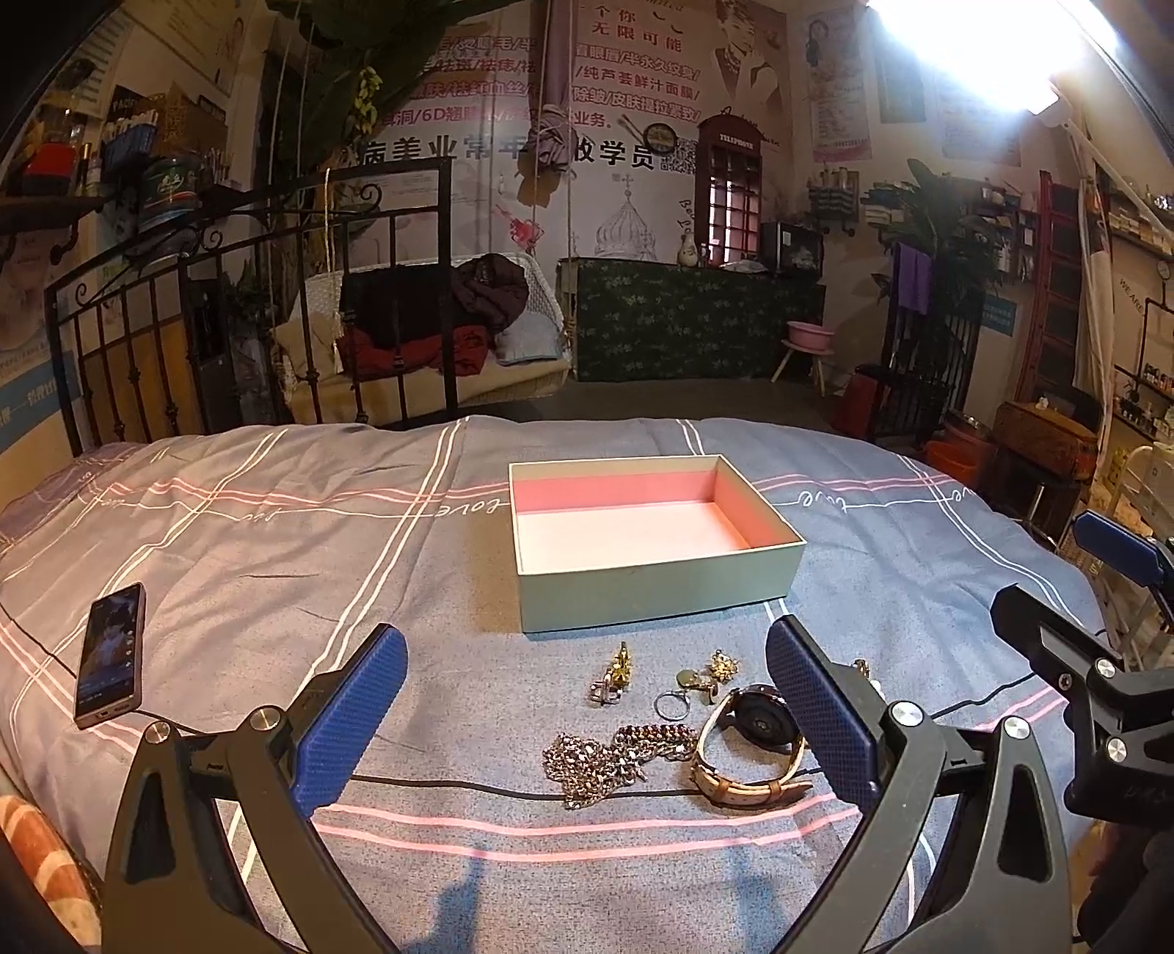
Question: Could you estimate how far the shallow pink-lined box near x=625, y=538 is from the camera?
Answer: 37.8 centimetres

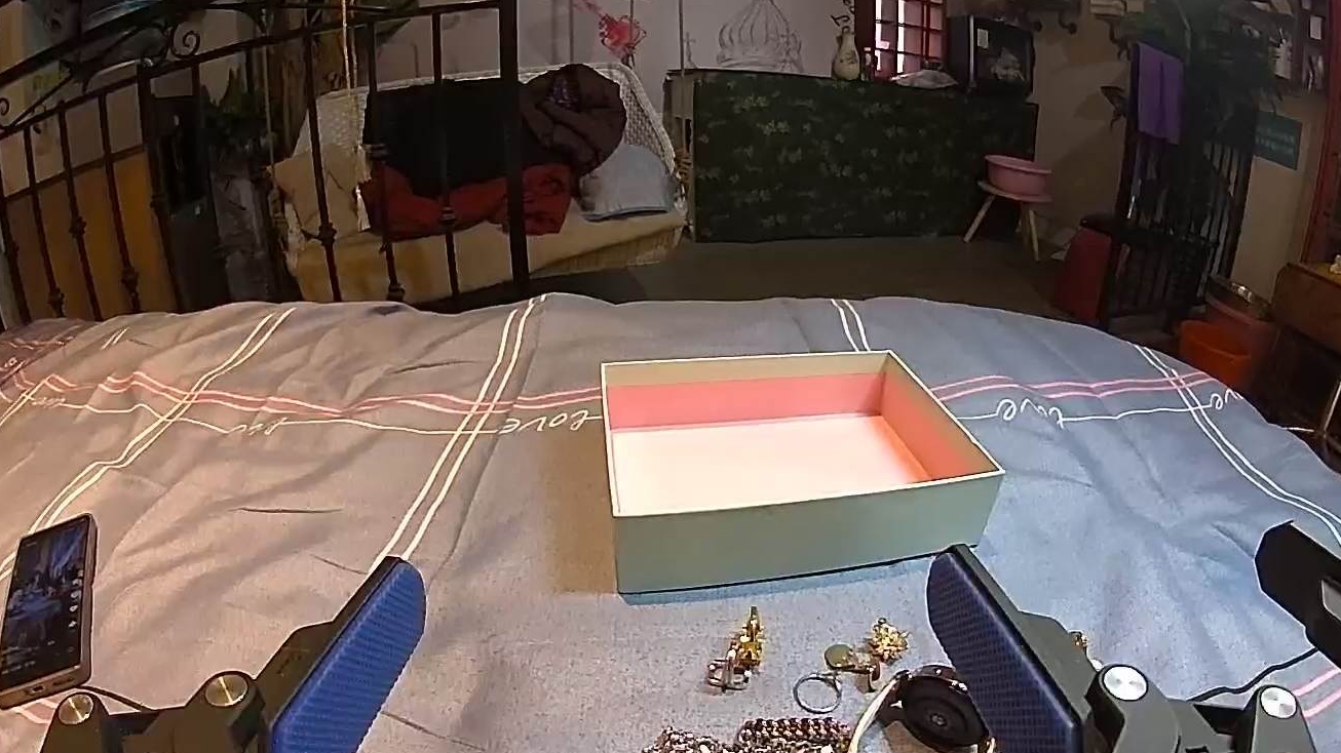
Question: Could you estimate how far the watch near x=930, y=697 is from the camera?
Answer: 20.3 centimetres

